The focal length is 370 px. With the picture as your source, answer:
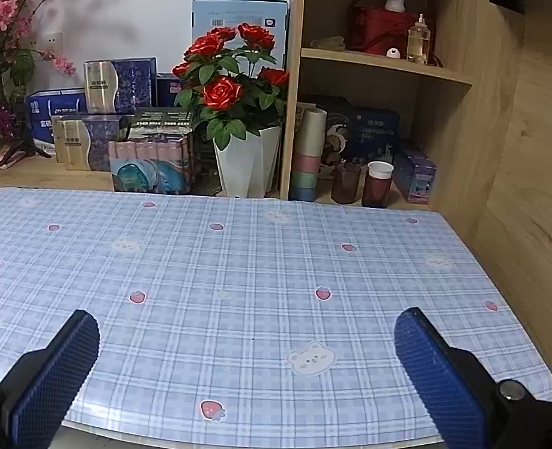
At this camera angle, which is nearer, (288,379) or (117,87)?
(288,379)

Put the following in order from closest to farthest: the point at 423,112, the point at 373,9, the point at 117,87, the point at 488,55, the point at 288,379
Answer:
the point at 288,379
the point at 488,55
the point at 373,9
the point at 117,87
the point at 423,112

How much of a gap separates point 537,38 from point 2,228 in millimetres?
1286

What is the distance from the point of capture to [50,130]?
3.474 feet

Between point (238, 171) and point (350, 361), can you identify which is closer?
point (350, 361)

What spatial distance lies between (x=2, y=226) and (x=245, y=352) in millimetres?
627

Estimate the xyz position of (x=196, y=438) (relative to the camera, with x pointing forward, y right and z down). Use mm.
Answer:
(369, -87, 248)

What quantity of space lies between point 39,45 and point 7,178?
19.40 inches

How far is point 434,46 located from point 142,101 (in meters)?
0.85

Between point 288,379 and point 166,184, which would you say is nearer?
point 288,379

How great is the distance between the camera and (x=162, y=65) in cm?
106.4

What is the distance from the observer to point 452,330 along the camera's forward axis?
1.762ft

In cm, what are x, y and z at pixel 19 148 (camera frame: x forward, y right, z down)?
(107.2, -91.2, -26.6)

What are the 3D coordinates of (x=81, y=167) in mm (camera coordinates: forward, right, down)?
(1016, -593, -173)

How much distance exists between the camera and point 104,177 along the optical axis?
39.14 inches

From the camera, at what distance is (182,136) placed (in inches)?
36.39

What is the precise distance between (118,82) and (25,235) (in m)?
0.52

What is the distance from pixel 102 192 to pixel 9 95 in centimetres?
66.8

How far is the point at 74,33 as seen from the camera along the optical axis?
3.265 ft

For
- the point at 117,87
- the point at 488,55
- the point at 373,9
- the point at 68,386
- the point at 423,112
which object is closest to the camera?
the point at 68,386

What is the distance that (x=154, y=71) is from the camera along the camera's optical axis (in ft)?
3.10

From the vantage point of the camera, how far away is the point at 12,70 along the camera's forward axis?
1.00 meters

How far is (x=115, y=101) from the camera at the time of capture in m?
0.96
